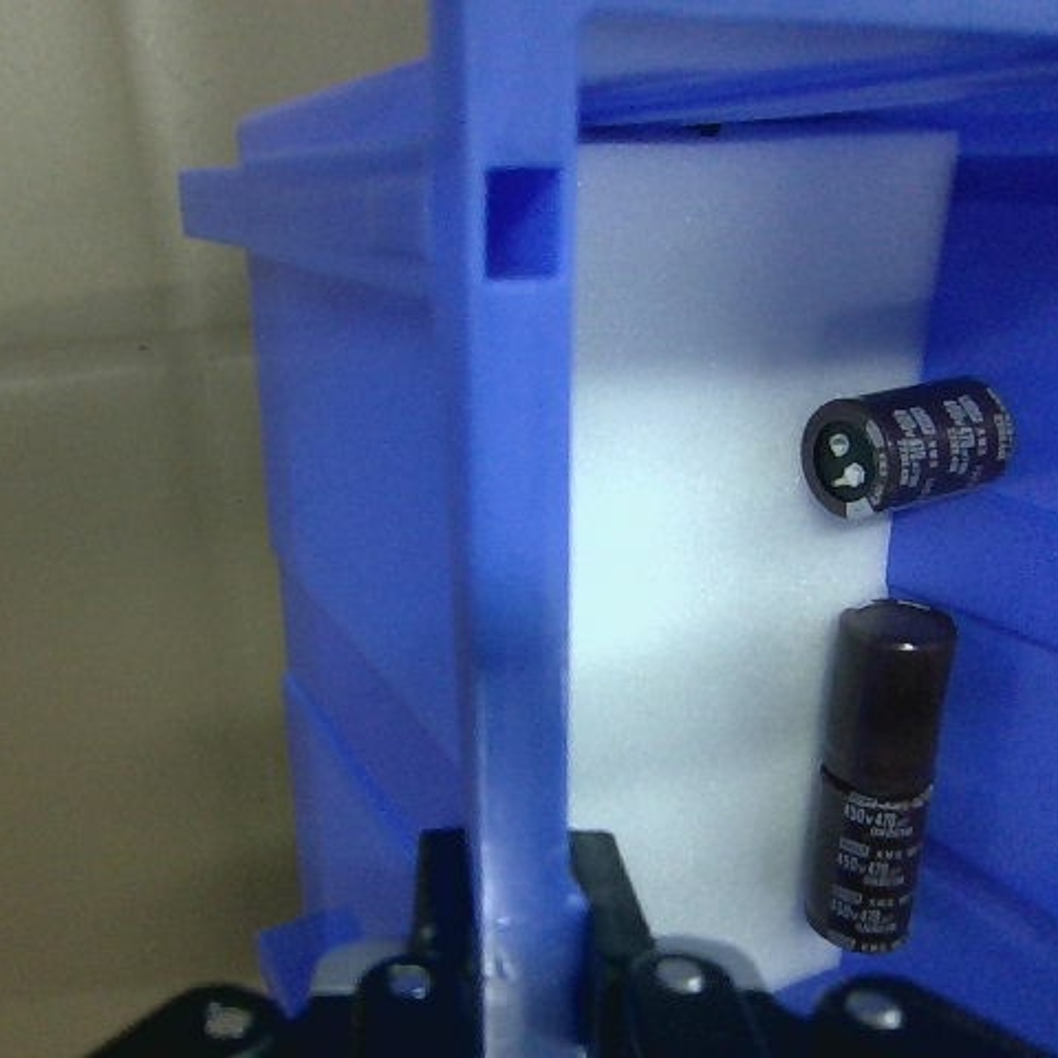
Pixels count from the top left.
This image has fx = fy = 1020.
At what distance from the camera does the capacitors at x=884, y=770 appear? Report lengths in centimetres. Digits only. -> 25.2
